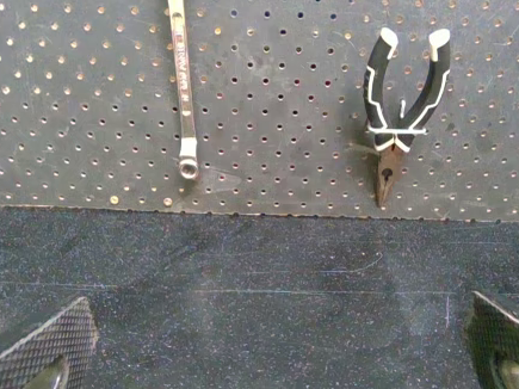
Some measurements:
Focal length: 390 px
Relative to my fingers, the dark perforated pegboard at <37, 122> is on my left.
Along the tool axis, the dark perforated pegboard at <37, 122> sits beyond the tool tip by 9 inches.
